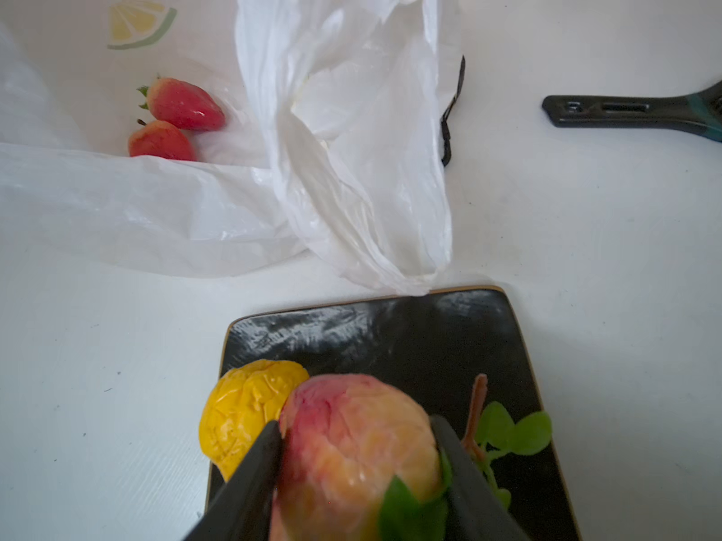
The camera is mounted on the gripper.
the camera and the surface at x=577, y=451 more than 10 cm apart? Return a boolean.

true

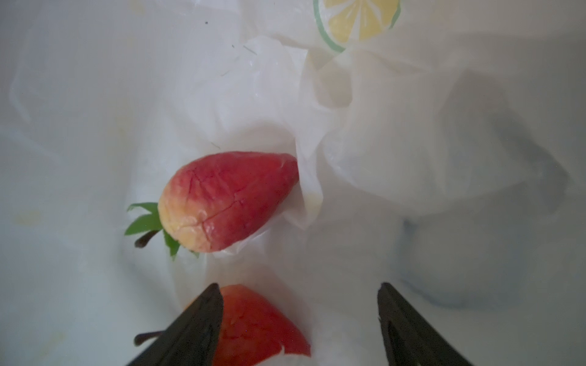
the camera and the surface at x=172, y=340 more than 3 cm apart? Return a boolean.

true

